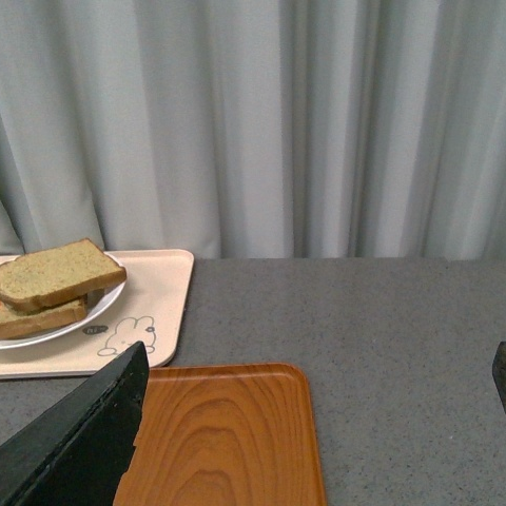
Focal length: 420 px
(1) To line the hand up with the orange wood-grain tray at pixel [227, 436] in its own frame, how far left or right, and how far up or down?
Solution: 5.7 cm to the left, then 28.2 cm down
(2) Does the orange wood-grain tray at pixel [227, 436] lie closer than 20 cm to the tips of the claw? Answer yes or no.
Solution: no
